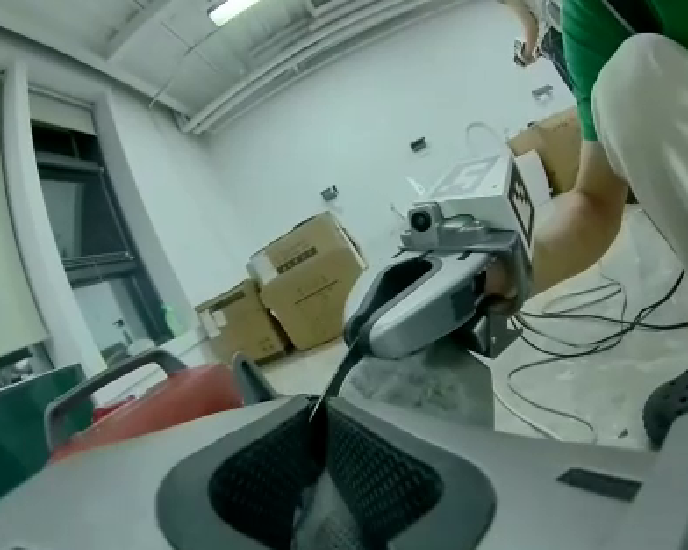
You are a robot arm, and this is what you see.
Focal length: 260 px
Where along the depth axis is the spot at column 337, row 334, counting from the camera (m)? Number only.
1.5
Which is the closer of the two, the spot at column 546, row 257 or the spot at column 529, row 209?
spot at column 529, row 209
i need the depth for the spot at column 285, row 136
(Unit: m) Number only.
2.7
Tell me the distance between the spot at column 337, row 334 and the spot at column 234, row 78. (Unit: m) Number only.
3.0
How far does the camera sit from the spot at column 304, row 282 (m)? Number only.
1.4
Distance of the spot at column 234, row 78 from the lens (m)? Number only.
2.4
